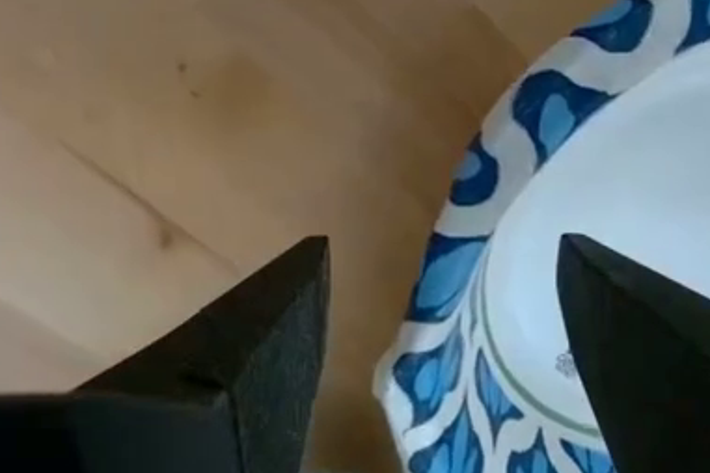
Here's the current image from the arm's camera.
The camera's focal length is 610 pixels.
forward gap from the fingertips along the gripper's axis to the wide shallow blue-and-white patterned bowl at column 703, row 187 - 6.1 cm
